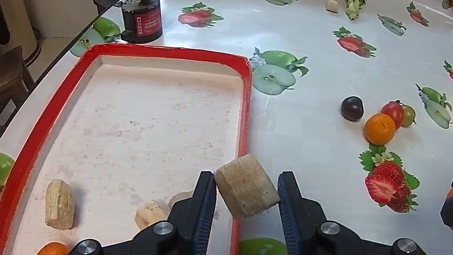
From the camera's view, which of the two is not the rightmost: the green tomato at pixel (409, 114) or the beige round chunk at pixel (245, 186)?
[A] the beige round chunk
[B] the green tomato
[A] the beige round chunk
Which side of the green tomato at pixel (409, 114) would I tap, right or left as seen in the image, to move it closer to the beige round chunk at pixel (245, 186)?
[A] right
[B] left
[A] right
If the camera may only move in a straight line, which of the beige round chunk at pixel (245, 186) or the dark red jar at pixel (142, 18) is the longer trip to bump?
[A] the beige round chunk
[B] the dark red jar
[B] the dark red jar
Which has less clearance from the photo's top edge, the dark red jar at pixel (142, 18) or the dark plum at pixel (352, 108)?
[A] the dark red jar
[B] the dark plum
[A] the dark red jar
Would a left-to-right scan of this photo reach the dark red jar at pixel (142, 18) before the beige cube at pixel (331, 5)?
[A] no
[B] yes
[B] yes
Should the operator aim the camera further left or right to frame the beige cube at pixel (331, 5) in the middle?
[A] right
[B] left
[A] right
